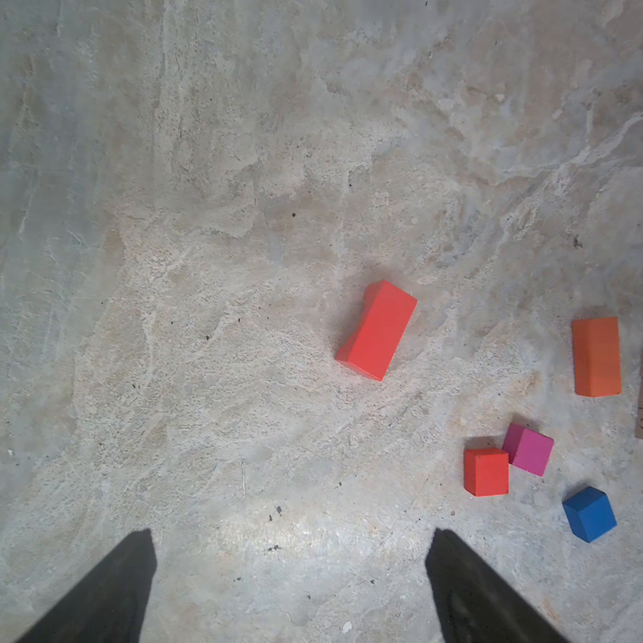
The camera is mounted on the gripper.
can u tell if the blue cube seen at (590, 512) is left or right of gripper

right

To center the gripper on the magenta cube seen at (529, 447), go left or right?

right

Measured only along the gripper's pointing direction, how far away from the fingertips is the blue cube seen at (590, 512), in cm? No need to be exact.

~14 cm

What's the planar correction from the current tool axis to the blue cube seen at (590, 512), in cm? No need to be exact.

25 cm to the right, 16 cm down

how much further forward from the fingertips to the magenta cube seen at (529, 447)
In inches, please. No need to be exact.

~6 in

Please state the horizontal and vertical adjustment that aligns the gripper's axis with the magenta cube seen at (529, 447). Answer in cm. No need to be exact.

19 cm to the right, 11 cm down

